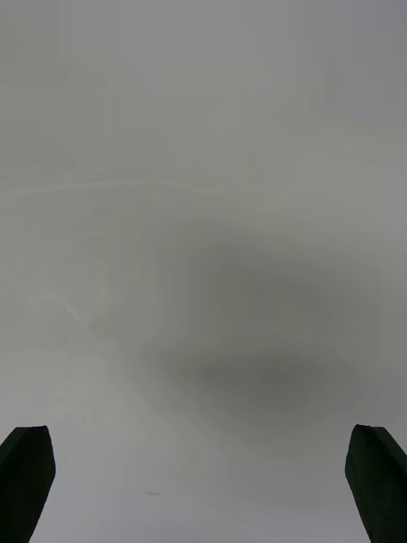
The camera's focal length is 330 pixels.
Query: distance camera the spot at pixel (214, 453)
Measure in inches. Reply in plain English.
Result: 10.9 inches from the camera.
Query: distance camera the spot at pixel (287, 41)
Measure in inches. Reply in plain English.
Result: 6.3 inches from the camera.
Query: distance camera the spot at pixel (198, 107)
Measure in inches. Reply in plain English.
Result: 6.8 inches from the camera.
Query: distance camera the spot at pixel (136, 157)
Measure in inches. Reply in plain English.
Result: 7.2 inches from the camera.
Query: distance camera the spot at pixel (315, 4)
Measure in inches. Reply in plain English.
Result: 6.1 inches from the camera.
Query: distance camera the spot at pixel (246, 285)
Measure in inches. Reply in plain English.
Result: 8.4 inches from the camera.
